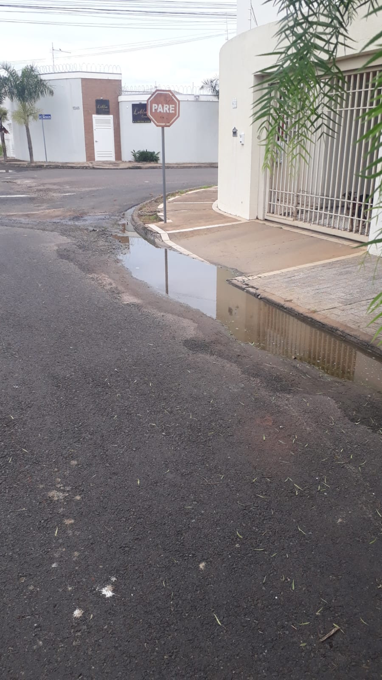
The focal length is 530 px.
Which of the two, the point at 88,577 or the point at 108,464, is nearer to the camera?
the point at 88,577

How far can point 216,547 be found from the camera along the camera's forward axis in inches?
115

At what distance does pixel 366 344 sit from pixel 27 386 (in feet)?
11.4

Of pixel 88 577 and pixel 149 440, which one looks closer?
pixel 88 577

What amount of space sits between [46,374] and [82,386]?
46 centimetres

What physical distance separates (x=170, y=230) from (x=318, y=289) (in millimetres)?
5282

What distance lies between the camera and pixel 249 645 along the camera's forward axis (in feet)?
7.75

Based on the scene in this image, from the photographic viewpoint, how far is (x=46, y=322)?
247 inches

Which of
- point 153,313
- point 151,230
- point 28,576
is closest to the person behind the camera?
point 28,576

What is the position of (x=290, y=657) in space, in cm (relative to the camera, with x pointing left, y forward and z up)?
(-44, 231, -139)

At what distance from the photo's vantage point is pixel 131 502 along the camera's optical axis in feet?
10.7

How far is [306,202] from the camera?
11.8m

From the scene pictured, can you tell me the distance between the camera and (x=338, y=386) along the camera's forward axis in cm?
485

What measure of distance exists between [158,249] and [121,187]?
35.9ft

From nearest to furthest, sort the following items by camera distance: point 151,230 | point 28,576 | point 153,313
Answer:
point 28,576, point 153,313, point 151,230

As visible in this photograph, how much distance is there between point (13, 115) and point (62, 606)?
40.1 metres

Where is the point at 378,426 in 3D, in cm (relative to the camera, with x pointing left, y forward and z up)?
(-147, 414, -68)

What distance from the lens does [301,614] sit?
8.25 ft

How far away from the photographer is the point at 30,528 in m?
3.05

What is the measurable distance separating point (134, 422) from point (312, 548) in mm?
1734

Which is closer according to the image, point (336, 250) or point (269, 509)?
point (269, 509)

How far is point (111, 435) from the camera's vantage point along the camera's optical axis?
13.0 ft

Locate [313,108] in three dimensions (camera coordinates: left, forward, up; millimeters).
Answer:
(-447, 1930, 844)
